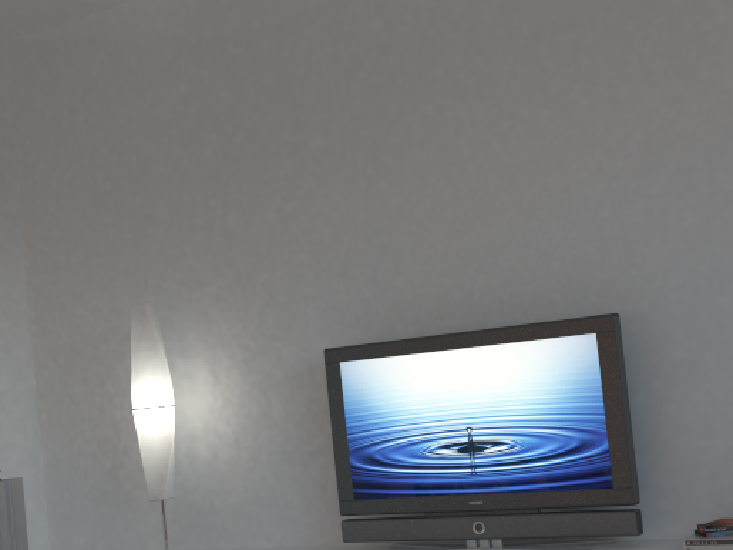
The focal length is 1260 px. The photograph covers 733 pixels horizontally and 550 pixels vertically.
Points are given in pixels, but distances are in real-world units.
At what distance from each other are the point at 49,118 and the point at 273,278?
174cm

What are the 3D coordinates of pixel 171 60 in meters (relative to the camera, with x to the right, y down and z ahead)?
(-1.00, -1.09, 6.47)

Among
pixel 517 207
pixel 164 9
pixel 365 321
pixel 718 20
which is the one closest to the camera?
pixel 718 20

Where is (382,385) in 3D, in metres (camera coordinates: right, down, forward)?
(0.07, 0.48, 5.51)

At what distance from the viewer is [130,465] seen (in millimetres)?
6555

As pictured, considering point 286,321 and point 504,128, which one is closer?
point 504,128

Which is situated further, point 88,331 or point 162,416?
point 88,331

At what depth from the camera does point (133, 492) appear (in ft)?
21.5

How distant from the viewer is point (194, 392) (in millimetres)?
6347

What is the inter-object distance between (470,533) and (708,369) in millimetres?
1179

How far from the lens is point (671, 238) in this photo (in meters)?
5.13

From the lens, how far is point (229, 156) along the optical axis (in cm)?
626

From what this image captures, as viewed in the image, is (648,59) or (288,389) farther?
(288,389)

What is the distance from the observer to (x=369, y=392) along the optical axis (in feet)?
18.2

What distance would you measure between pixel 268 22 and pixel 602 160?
1856 mm

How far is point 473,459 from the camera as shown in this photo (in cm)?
528

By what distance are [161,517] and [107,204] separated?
167 cm

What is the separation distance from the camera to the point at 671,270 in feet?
16.8

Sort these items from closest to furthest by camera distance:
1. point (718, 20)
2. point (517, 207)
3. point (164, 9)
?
point (718, 20), point (517, 207), point (164, 9)

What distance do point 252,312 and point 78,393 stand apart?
4.07 feet

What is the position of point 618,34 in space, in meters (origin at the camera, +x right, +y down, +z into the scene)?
(1.03, -0.98, 5.27)

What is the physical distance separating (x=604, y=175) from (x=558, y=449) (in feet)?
3.75

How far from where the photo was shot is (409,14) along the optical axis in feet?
18.9
